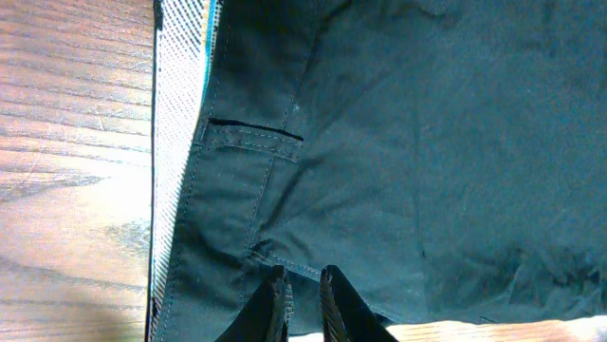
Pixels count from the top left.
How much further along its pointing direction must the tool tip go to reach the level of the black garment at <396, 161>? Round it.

4 inches

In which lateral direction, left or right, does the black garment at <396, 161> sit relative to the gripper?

right

